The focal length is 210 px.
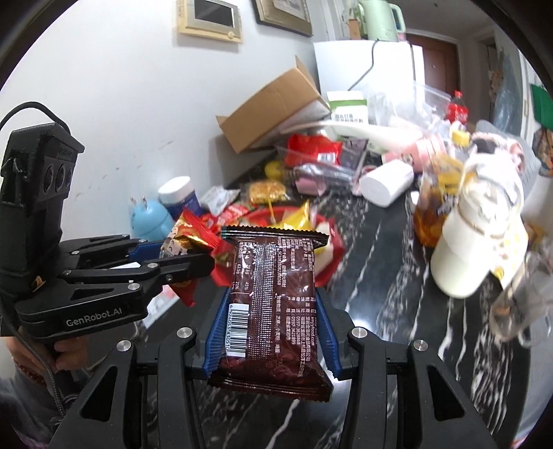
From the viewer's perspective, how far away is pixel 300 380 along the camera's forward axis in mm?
83

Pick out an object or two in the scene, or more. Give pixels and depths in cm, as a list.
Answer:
- dark marbled tabletop (380, 263): 29.9 cm
- brown wrapper (275, 301): 10.1 cm

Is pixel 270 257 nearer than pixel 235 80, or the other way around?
pixel 270 257

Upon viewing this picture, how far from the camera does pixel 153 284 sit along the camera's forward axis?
4.07 inches

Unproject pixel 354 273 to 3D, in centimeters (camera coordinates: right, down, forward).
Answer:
(12.2, 5.6, 29.6)

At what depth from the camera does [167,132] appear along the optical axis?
0.391 m

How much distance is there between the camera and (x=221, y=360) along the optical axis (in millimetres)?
85

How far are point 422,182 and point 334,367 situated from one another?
0.338 metres

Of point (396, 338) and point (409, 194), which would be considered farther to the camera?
point (409, 194)

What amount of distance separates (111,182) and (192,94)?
284 mm

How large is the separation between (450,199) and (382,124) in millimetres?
452

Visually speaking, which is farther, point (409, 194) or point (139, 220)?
point (409, 194)

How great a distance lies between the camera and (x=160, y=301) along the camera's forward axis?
1.004 feet

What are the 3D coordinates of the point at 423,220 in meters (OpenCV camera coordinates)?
(0.247, -0.024, 0.283)

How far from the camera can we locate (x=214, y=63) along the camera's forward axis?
420 mm

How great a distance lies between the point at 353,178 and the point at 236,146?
0.275m

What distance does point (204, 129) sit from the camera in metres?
0.477

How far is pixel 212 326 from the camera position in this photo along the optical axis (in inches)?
3.21
